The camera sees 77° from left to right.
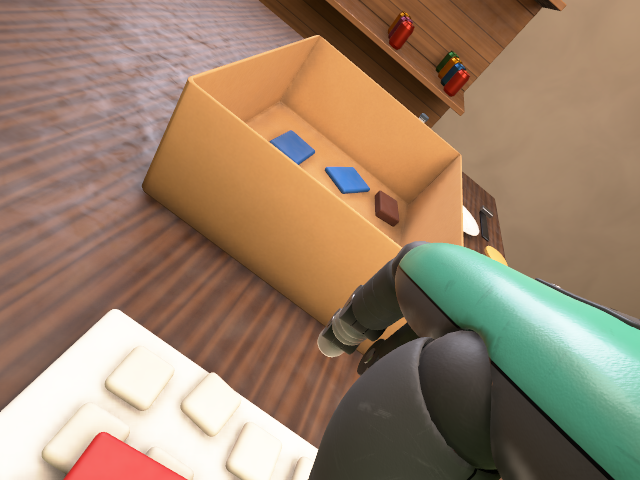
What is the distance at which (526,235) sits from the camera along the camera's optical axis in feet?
9.447

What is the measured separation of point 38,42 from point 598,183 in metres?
2.943

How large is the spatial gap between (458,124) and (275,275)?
2.375 meters

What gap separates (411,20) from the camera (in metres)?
1.701

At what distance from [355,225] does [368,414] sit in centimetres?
44.1

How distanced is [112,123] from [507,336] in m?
0.726

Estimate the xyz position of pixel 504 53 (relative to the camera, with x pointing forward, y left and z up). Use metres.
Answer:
(2.355, -1.080, 1.092)

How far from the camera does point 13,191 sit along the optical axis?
491 mm

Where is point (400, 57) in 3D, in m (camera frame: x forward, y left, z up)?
(1.631, -0.326, 0.740)

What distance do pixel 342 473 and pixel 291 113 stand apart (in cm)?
104.9

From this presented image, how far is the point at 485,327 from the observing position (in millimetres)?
92

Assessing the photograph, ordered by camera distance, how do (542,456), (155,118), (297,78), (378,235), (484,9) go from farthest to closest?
(484,9) > (297,78) > (155,118) > (378,235) > (542,456)

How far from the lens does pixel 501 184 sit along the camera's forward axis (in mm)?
2746

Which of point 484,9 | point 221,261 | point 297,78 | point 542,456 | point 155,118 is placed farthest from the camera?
point 484,9

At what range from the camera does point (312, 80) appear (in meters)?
1.018

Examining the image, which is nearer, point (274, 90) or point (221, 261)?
point (221, 261)

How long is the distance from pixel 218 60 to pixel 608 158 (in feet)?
8.216

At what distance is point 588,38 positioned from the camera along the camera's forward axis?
7.252 ft

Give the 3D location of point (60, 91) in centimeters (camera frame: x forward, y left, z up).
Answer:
(64.3, 41.4, 23.7)

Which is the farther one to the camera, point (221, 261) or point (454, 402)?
point (221, 261)

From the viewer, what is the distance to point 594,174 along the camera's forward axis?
255.1 cm

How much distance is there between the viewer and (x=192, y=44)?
1.004 meters

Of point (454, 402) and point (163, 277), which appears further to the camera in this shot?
point (163, 277)
